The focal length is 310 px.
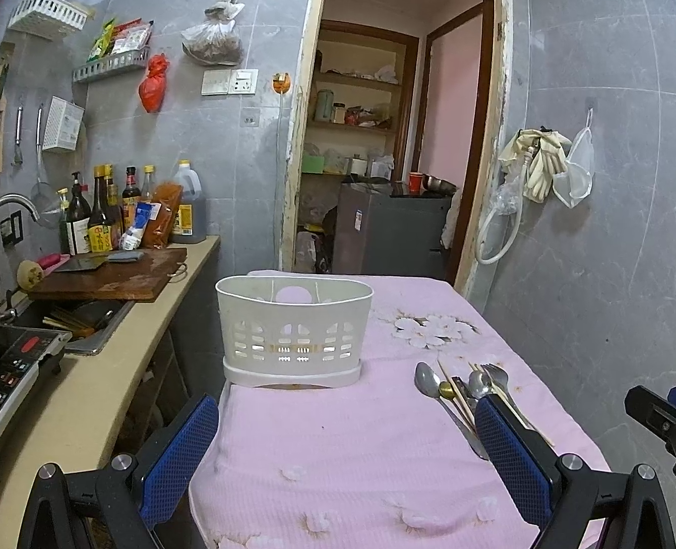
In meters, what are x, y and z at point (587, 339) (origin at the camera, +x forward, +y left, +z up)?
(0.685, -0.737, -0.170)

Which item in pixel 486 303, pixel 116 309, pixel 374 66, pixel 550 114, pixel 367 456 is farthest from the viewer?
pixel 374 66

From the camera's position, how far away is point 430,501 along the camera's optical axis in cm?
21.9

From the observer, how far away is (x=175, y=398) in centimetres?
103.2

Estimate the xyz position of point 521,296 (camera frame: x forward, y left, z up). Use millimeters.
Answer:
(1007, -682, -66)

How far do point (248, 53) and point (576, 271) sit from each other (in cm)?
120.8

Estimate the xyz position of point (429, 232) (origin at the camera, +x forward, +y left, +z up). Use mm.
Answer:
(1502, -456, 218)

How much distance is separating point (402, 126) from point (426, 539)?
2319 millimetres

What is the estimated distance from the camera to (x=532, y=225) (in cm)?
95.6

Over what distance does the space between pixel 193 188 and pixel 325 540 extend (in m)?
0.896

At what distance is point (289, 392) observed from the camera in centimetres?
37.0

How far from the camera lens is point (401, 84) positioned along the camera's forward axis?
6.469 feet

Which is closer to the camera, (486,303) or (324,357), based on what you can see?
(324,357)

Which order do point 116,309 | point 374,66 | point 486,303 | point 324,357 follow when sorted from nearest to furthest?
point 324,357, point 116,309, point 486,303, point 374,66

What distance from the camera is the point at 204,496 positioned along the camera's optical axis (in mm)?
212

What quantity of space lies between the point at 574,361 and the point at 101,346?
1.161m

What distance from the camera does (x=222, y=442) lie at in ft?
0.925

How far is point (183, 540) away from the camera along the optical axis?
0.593m

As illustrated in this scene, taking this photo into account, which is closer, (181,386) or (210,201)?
(210,201)

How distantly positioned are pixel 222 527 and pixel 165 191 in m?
0.865

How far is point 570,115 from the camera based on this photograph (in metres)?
0.717

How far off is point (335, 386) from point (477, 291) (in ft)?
3.318

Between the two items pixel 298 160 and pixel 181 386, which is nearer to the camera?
pixel 298 160
